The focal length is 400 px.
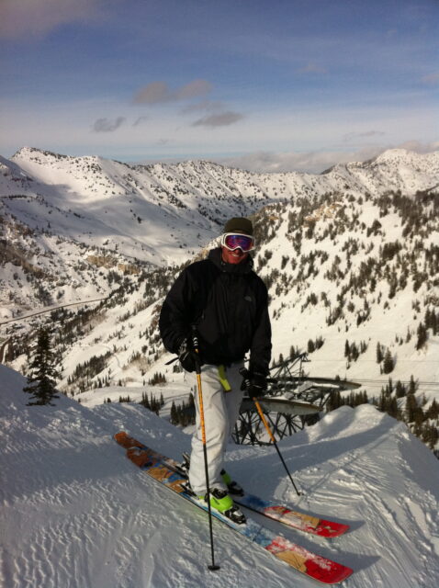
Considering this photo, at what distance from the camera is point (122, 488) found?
4328 millimetres

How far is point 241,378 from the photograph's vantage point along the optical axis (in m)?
4.45

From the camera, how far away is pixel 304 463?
19.0ft

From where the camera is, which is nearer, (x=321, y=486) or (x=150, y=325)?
(x=321, y=486)

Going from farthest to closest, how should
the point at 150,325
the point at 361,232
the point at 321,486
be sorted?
the point at 150,325, the point at 361,232, the point at 321,486

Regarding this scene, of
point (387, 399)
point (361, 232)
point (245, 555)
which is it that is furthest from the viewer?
point (361, 232)

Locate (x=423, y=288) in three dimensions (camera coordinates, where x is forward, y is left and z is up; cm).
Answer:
(2238, -1155, 29)

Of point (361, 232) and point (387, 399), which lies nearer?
point (387, 399)

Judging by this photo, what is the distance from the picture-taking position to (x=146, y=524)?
12.1ft

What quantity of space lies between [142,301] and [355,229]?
46595 mm

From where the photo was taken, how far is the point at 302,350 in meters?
24.0

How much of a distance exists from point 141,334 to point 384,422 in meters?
42.3

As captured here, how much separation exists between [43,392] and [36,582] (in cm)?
456

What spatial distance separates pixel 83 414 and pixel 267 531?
406cm

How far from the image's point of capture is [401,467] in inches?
225

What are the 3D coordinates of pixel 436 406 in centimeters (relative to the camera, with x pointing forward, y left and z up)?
(1330, -730, -378)

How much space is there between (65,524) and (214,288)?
2586 millimetres

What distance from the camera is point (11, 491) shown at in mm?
3707

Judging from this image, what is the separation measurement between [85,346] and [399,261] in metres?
50.1

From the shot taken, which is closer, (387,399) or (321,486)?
(321,486)

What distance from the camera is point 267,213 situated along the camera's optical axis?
5228 centimetres

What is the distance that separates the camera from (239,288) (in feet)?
14.4

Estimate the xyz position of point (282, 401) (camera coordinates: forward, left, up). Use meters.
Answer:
(14.03, -2.23, -3.83)
